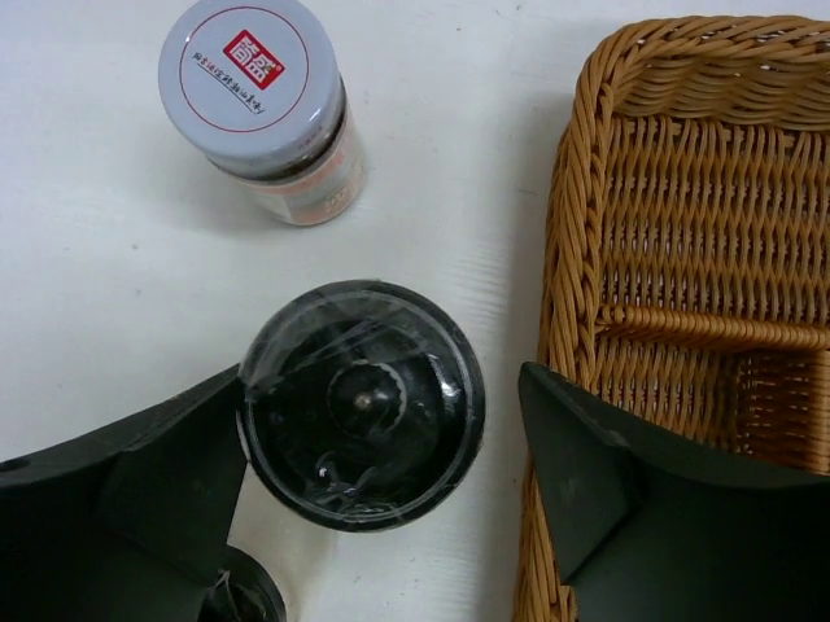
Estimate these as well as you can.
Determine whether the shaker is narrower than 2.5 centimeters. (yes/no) No.
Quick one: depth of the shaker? 12.3 centimeters from the camera.
